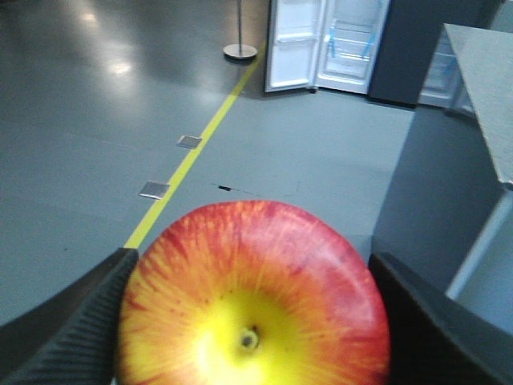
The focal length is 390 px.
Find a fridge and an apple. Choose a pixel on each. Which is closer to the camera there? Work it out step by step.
Fridge: at (323, 42), depth ≈ 258.2 cm
Apple: at (250, 293), depth ≈ 9.5 cm
Comparison: 9.5 < 258.2
Closer: apple
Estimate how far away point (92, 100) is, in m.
2.561
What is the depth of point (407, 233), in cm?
113.2
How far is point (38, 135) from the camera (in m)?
2.229
